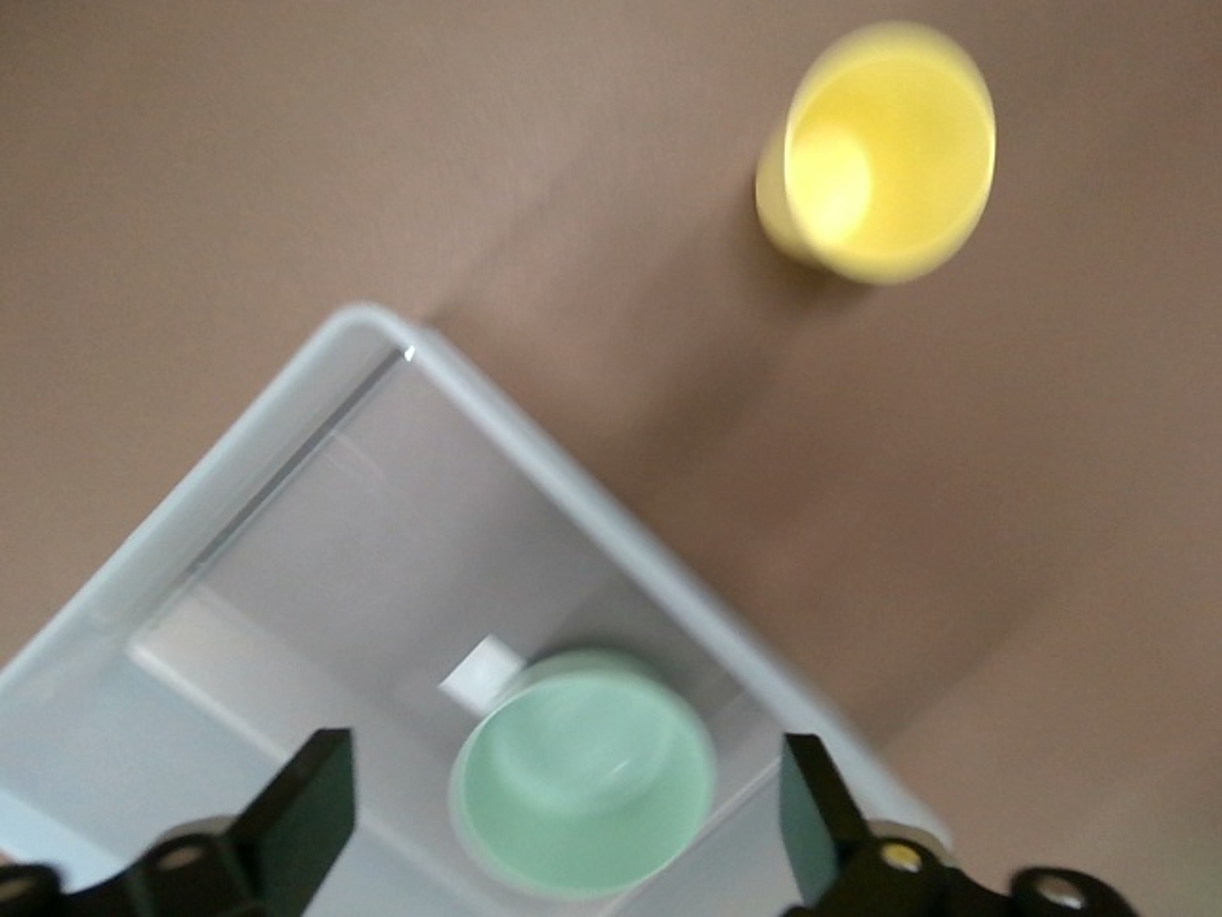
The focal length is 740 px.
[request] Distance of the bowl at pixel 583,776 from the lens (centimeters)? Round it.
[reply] 39 cm
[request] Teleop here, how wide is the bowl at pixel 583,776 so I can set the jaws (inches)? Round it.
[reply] 5 in
